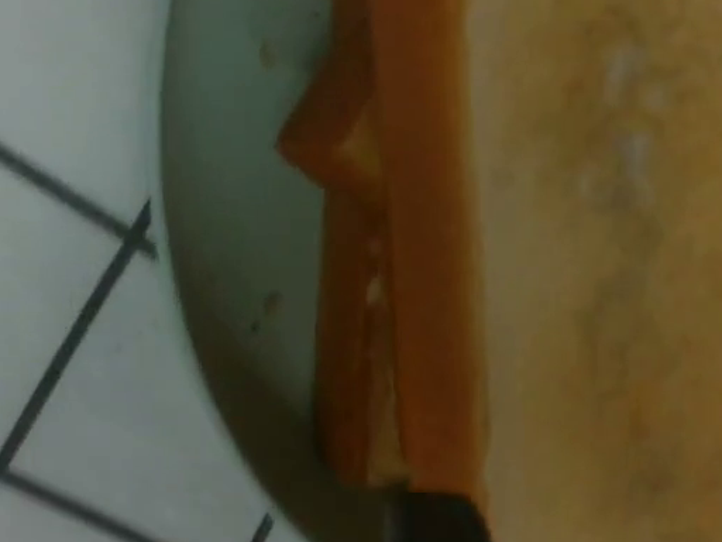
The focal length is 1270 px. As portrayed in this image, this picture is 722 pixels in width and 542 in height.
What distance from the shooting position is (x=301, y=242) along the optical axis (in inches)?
8.39

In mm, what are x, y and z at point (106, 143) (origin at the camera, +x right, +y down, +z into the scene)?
(-39, -20, 194)

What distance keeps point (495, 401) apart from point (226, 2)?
3.05 inches

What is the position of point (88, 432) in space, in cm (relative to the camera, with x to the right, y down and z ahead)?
(-4.4, 2.6, 20.1)

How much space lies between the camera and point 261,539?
222 mm

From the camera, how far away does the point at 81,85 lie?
0.624 ft

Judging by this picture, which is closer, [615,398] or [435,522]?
[435,522]

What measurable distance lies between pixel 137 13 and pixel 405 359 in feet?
0.224

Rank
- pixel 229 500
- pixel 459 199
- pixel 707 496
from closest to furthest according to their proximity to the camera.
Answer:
1. pixel 459 199
2. pixel 707 496
3. pixel 229 500

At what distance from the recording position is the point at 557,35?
0.527 feet

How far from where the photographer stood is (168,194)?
0.653 ft

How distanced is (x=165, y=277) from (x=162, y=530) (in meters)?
0.044

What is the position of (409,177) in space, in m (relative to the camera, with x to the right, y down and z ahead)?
(0.006, -0.012, 0.166)

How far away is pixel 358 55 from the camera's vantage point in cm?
19.4

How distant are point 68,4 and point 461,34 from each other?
0.216ft

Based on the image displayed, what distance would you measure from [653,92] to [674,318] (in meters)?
0.031

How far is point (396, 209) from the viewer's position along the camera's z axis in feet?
0.559

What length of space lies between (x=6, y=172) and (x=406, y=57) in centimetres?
6.5

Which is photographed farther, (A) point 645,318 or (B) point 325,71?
(B) point 325,71

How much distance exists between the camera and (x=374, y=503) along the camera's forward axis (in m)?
0.223

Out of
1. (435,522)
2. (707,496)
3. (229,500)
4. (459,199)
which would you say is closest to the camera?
(435,522)

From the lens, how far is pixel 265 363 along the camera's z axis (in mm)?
211

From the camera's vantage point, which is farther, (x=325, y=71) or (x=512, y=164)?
(x=325, y=71)
